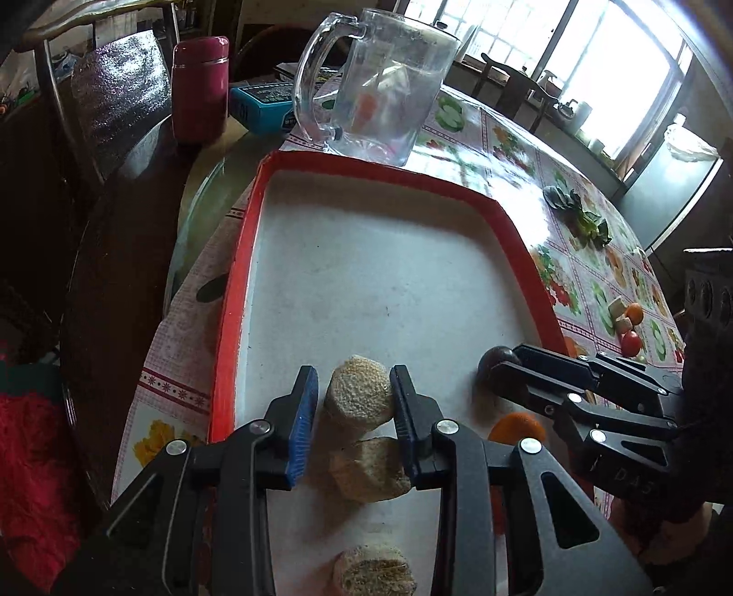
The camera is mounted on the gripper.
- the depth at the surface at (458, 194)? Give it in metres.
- roughly 0.222 m
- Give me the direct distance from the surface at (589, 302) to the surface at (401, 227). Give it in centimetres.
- roughly 26.0 cm
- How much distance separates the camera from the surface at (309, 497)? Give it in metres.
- roughly 0.103 m
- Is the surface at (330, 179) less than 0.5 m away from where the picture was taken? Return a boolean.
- true
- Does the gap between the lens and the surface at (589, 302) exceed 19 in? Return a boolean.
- false
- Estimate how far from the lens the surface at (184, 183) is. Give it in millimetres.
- roughly 228 mm
